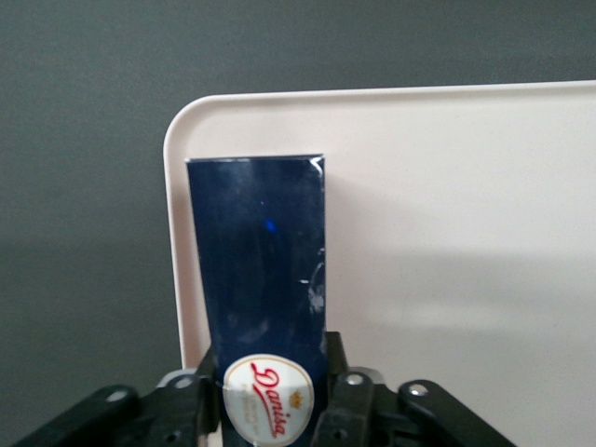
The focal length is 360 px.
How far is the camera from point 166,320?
22.6 cm

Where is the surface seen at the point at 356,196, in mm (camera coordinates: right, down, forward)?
(33, -19, 215)

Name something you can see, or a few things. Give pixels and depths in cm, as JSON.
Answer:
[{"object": "cookie box", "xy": [256, 261], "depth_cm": 11.0}, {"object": "pale pinkish tray", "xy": [447, 233], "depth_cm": 21.9}]

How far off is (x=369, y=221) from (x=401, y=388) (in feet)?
0.399

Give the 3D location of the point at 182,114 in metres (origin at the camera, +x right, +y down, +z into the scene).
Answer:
(-0.068, -0.065, 0.205)

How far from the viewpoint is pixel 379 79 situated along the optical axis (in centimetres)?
20.7

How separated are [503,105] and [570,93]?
0.127 feet

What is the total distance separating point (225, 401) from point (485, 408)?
0.194 meters

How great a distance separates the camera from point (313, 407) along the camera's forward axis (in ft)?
0.388

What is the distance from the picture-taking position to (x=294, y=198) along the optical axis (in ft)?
0.344

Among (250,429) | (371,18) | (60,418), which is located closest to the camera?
(60,418)

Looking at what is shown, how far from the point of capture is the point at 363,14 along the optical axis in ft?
0.661

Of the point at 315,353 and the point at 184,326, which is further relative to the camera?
the point at 184,326

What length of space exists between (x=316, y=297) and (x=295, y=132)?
0.405ft

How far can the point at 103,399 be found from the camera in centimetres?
10.4

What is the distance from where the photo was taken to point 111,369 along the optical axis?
23.1cm

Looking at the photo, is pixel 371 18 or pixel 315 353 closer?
pixel 315 353

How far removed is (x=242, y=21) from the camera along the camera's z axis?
20.1cm
